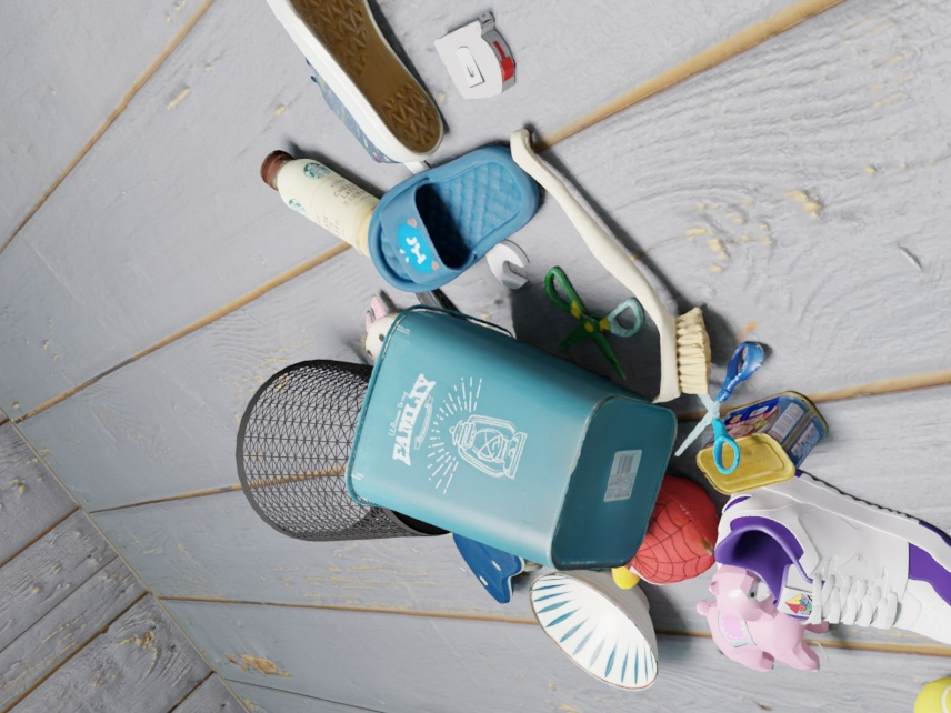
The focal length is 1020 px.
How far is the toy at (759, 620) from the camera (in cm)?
97.5
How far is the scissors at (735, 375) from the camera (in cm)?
85.6
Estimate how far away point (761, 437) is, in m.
0.837
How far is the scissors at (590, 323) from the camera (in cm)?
94.0
